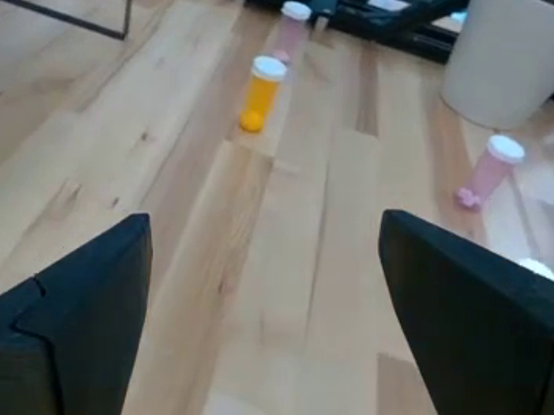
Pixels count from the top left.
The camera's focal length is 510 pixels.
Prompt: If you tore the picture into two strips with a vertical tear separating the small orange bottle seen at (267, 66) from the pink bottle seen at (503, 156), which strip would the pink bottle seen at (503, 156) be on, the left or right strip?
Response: right

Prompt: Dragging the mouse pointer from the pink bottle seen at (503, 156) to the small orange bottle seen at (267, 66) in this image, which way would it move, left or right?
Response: left

